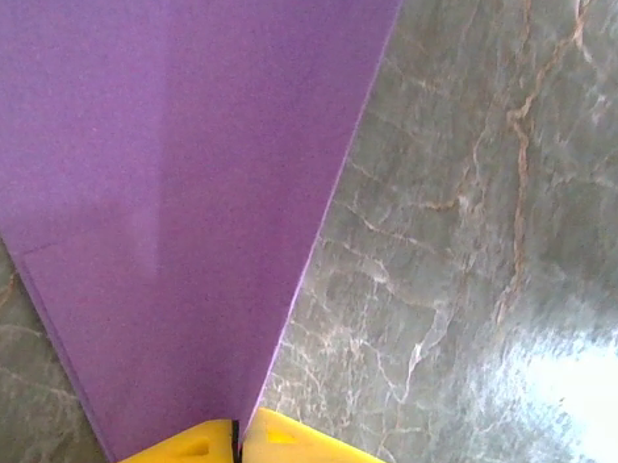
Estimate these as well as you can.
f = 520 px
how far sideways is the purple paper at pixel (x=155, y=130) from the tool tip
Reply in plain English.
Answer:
1.9 cm to the left or so.
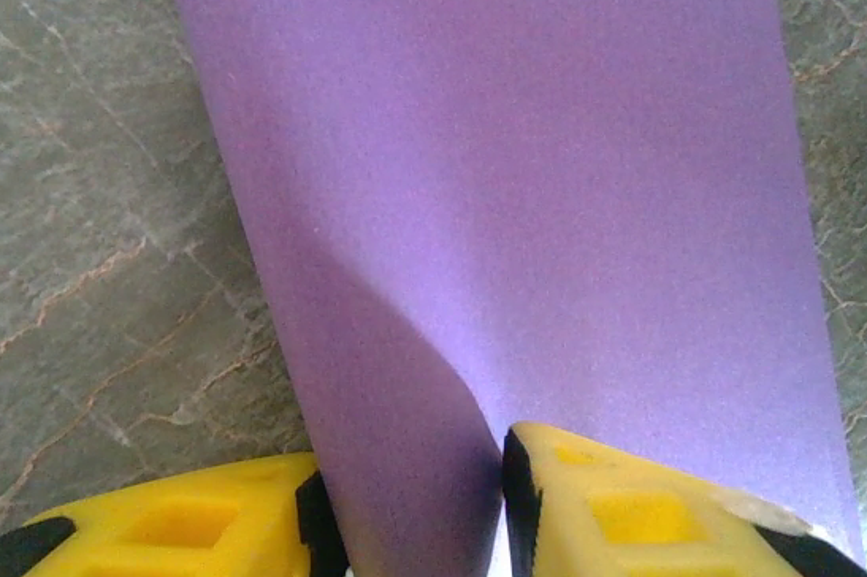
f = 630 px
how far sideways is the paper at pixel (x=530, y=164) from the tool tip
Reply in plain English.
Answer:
1.8 cm to the right or so.
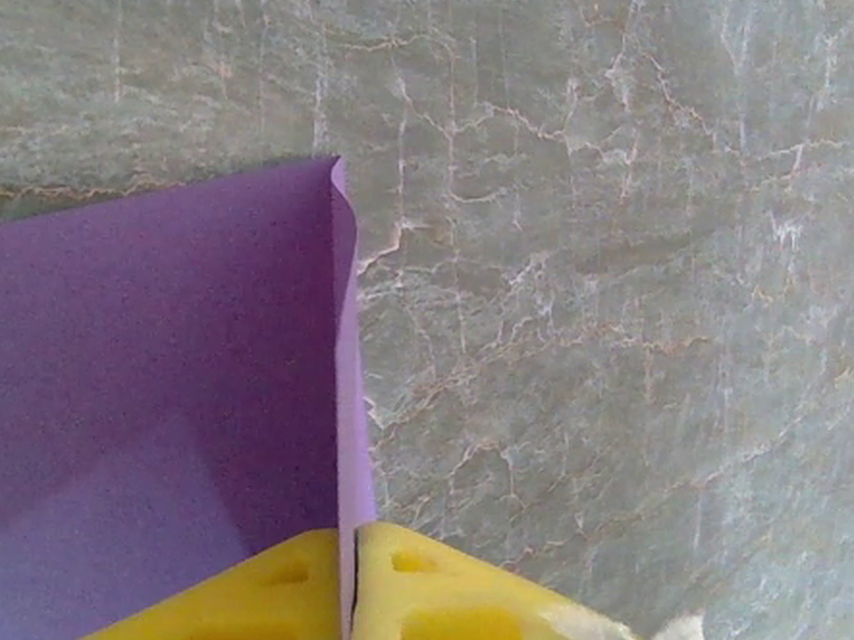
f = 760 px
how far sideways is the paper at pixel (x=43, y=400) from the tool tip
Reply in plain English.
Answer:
4.5 cm to the left or so.
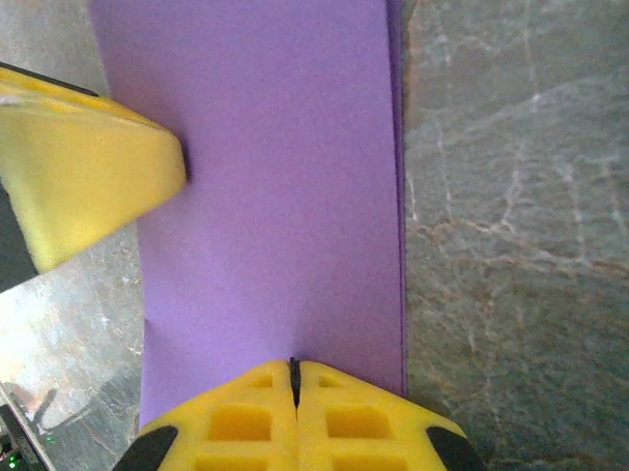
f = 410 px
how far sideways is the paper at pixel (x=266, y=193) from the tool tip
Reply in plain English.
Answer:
0.8 cm to the left or so.
